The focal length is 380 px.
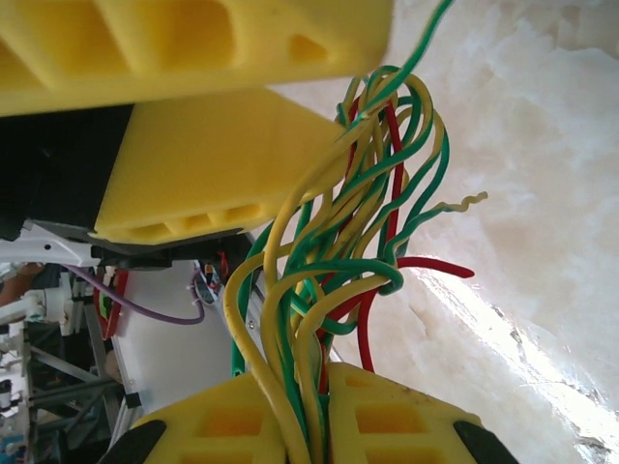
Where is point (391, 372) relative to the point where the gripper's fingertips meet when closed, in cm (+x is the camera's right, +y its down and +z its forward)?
(6.1, 6.8, 19.3)

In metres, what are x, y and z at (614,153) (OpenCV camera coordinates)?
(0.149, -0.040, 0.184)

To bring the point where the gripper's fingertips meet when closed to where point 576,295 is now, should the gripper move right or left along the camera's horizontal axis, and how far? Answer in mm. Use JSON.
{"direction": "right", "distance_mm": 138}

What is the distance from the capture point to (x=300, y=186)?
0.287 feet

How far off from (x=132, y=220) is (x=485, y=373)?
0.23 m

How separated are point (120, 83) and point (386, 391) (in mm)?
67

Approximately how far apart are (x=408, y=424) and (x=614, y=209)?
183mm

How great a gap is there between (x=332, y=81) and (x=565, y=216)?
21.7 cm

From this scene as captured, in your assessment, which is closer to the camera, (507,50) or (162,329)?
(507,50)

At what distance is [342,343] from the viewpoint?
1.061ft

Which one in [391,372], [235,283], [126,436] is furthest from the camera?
[391,372]

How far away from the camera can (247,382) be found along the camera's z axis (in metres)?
0.08

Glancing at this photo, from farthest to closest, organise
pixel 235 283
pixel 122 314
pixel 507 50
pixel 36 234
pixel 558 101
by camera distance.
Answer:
pixel 122 314
pixel 36 234
pixel 507 50
pixel 558 101
pixel 235 283

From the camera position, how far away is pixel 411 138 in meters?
0.11

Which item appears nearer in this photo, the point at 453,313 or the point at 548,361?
the point at 548,361

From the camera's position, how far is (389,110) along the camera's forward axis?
0.11 meters

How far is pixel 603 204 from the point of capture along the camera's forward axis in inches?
7.37

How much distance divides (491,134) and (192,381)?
1.704ft

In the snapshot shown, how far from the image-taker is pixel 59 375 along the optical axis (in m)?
3.10

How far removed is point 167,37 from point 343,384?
6.7 cm

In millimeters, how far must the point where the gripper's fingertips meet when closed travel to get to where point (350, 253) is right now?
33

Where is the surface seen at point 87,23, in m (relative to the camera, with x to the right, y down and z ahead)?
(-0.023, -0.022, 0.040)

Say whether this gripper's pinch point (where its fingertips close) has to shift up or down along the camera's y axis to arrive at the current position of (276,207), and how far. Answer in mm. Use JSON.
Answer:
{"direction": "up", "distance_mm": 43}

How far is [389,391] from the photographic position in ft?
0.24

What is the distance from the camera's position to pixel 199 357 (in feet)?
1.78

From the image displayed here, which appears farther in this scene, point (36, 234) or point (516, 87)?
point (36, 234)

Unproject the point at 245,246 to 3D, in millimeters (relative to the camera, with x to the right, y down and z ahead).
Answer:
(-74, 12, 437)
